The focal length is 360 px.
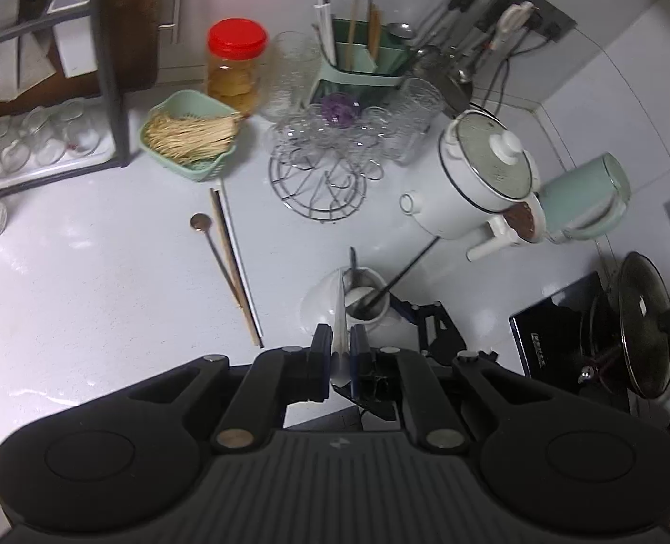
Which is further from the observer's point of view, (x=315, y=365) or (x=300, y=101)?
(x=300, y=101)

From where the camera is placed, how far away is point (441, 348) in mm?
395

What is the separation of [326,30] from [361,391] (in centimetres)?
50.3

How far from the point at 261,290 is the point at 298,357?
0.411 metres

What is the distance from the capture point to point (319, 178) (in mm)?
596

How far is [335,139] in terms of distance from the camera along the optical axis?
53.2 centimetres

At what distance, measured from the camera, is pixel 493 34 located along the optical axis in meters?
0.471

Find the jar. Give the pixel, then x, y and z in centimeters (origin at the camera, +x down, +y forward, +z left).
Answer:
(366, 296), at (2.9, 42.2, -3.7)

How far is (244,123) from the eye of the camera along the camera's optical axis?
1.904 feet

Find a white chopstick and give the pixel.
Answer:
[340,313]

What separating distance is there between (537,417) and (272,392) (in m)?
0.059

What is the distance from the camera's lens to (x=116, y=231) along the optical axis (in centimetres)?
45.2

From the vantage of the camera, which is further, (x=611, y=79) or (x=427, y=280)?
(x=611, y=79)

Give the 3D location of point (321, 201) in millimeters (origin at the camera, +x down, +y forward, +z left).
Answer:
(-117, 584, 22)

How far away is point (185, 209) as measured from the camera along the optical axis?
49.9 cm

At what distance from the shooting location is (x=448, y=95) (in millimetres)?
618

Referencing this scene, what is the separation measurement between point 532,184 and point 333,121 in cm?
35.1

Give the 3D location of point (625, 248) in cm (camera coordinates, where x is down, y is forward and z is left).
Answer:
(-5.5, 80.7, -86.5)

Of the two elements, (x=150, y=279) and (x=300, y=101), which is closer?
(x=150, y=279)
